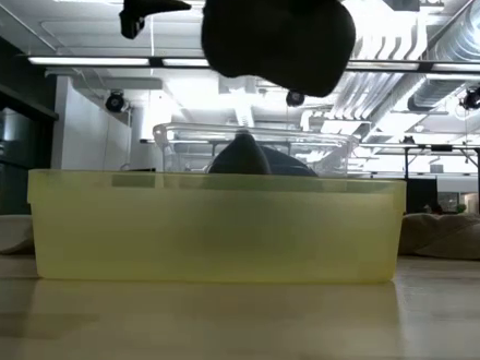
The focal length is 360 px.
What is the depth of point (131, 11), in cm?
51.3
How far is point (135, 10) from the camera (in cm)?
51.1
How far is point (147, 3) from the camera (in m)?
0.500
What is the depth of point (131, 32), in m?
0.525
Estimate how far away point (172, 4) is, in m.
0.509
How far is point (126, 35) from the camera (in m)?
0.529
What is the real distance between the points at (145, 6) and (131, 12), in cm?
2.9
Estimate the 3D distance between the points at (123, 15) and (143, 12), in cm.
2.9
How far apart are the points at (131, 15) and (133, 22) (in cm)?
0.9
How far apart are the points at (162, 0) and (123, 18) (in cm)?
6.1
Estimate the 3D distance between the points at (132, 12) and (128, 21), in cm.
1.4
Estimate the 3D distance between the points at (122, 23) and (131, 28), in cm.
1.3
